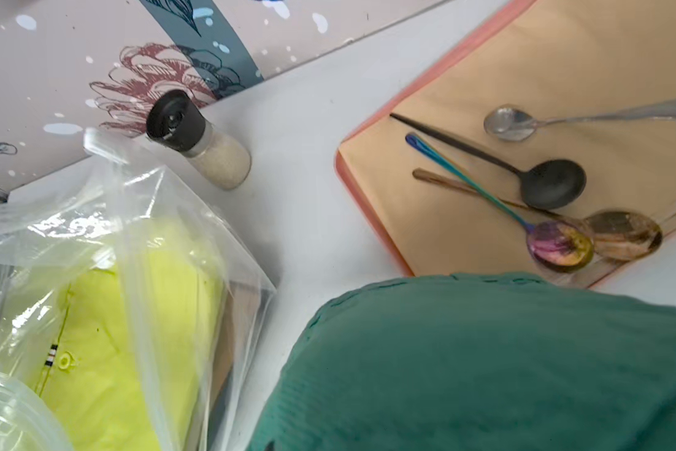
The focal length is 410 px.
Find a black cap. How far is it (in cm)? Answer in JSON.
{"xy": [176, 119], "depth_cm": 46.7}
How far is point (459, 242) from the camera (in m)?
0.397
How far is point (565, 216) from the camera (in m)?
0.361
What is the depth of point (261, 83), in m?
0.645
